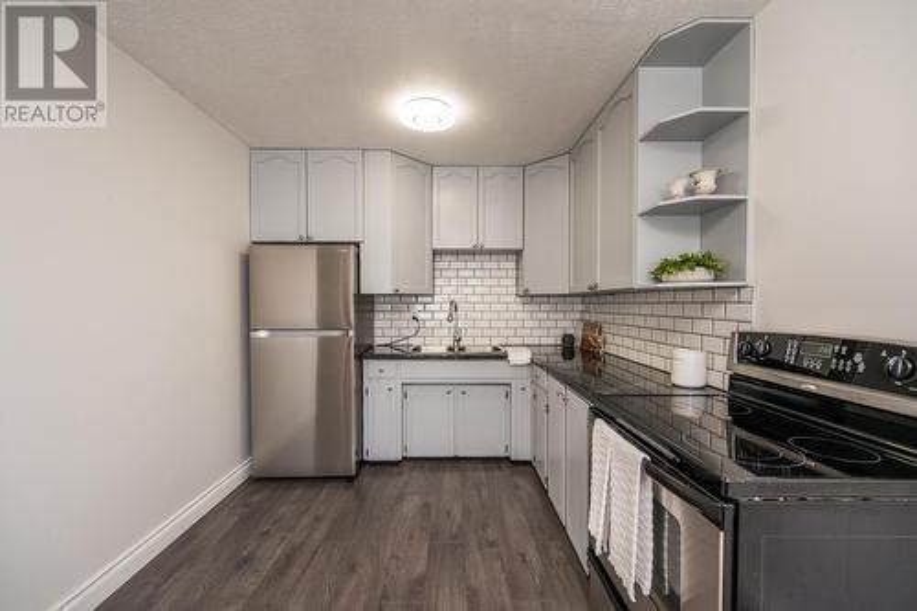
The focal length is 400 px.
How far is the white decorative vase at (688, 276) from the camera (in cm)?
171.7
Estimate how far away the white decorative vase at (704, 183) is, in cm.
165.7
